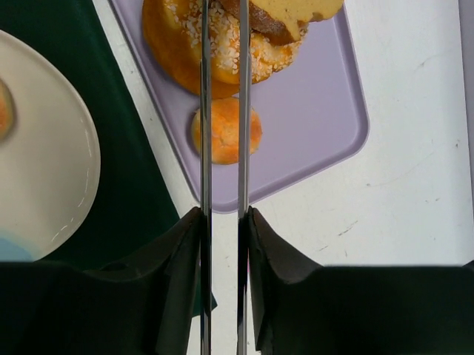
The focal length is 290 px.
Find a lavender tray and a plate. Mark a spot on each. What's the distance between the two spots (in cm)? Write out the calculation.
Lavender tray: at (309, 106), depth ~ 32.7 cm
Plate: at (49, 151), depth ~ 24.7 cm
Gap across the image ~ 25.0 cm
Depth gap = 32.7 - 24.7 = 8.0 cm
Straight-line distance = sqrt(gap across the image**2 + depth gap**2) = sqrt(25.0**2 + 8.0**2) = 26.2 cm
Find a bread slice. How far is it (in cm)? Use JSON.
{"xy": [280, 18], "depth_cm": 17.5}
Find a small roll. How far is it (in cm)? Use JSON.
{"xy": [224, 109], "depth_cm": 26.6}
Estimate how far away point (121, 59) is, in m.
0.26
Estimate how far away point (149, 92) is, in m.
0.28
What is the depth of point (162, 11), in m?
0.19
